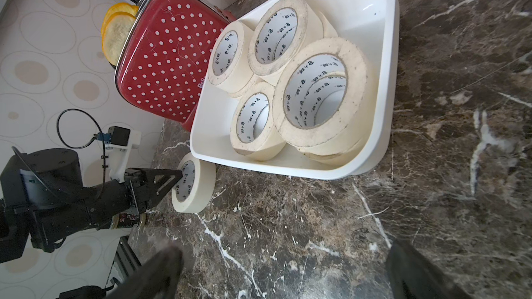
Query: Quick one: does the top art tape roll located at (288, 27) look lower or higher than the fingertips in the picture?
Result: higher
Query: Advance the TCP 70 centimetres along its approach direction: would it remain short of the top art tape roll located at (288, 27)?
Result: no
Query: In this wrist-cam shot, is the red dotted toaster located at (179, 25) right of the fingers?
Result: no
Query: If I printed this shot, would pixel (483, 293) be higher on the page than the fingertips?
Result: no
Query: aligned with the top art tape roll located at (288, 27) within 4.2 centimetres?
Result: no
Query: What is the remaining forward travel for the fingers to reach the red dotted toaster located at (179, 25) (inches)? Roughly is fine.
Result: 15
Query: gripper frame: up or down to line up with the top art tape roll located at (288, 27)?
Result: up
